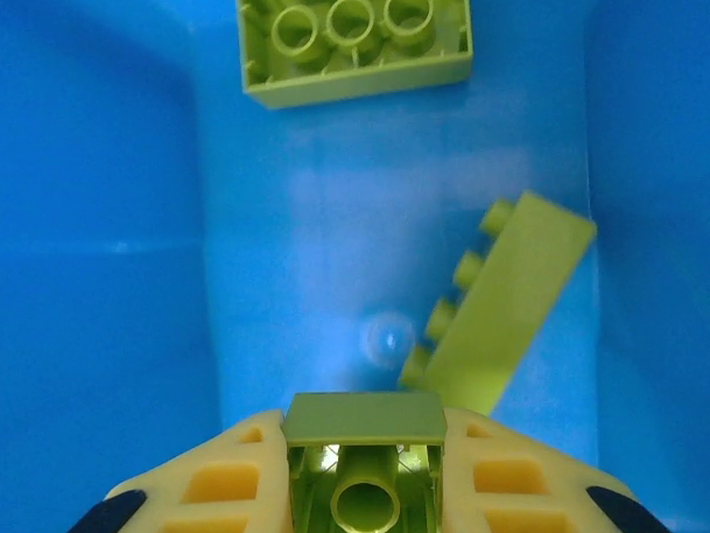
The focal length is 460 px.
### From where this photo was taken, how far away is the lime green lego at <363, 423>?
81 millimeters

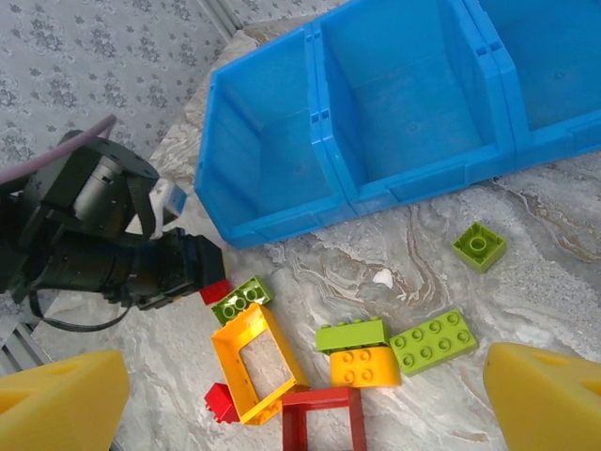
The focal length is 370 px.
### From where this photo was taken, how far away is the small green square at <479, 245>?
326 millimeters

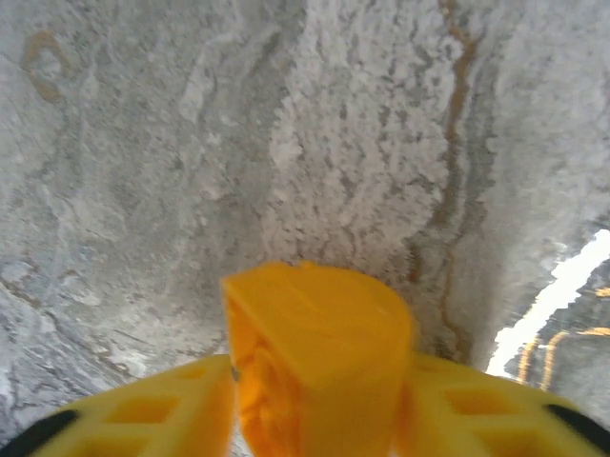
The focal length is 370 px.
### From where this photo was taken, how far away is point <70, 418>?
62 millimeters

